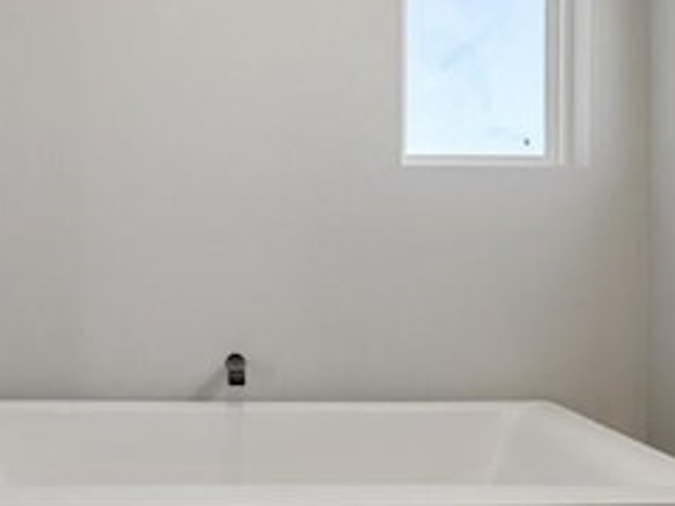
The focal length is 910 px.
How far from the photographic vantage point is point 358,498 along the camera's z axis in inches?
63.0

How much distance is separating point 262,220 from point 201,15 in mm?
641

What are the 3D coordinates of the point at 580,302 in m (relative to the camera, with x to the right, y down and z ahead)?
(0.72, 0.15, 2.85)

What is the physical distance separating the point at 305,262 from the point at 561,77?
3.30 feet

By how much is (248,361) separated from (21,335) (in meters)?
0.70

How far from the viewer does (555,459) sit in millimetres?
2294

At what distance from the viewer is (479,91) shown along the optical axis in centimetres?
295

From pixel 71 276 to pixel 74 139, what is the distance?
1.37 ft

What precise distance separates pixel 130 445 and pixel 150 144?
0.89 m

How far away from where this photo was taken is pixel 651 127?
2.87 meters

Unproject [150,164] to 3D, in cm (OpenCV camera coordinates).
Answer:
(-57, -27, 269)

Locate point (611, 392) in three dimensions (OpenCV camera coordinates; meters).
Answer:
(0.82, 0.43, 2.86)

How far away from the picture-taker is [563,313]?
2842mm

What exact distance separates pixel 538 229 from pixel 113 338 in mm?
1328

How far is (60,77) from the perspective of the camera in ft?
8.75

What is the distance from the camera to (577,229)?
286cm

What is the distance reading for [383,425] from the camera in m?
2.57

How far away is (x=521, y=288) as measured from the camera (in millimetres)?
2831
